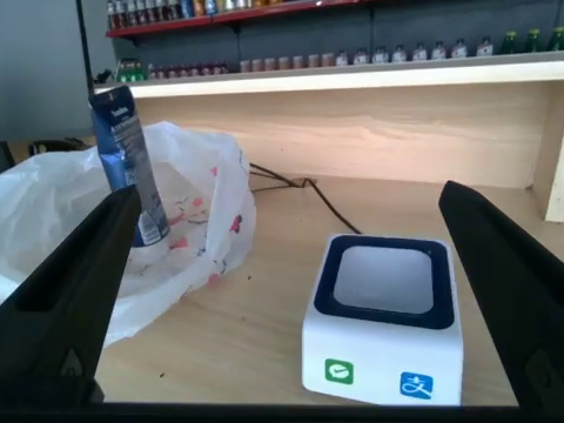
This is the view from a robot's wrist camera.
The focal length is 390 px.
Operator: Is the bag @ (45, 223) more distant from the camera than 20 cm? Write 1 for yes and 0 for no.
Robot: 1
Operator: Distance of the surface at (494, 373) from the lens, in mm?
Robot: 275 mm
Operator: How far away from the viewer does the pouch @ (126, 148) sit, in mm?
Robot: 395 mm
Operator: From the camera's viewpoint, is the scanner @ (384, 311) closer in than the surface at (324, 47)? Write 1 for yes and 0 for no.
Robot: 1
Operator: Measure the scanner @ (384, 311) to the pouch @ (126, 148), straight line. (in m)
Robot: 0.302 m
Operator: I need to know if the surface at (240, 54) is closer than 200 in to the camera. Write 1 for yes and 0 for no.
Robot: 1
